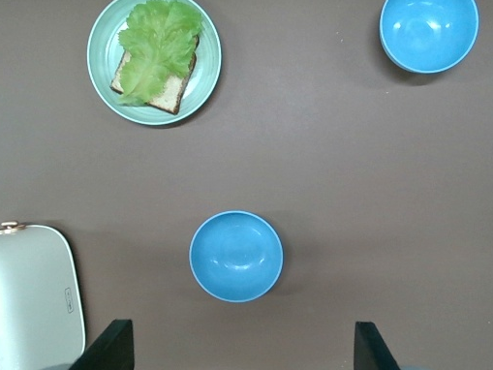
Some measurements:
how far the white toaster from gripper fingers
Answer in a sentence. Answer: It measures 42.7 centimeters.
